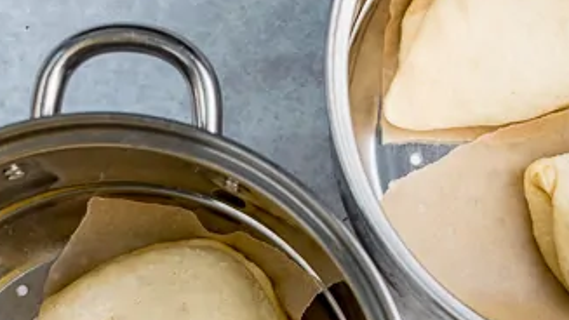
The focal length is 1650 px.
<question>Check whether the distance from the camera to the pot handle @ column 136, row 46 exceeds 37 centimetres.</question>
<answer>Yes</answer>
<question>Work out how far pixel column 173, row 317 is from the camera's viewpoint.</question>
<answer>76.6 centimetres</answer>
<question>depth from camera for pixel column 470, row 79</question>
<answer>80.2 centimetres</answer>
<question>what is distance of pixel column 68, row 126 to the camera</question>
<answer>72.4 centimetres</answer>
<question>I'd like the distance from the camera to pixel column 133, row 223.</question>
<answer>79.3 centimetres</answer>
<question>Please compute the straight-line distance between pixel column 173, row 317 and the pot handle @ column 136, row 46.</question>
<answer>12.5 centimetres</answer>
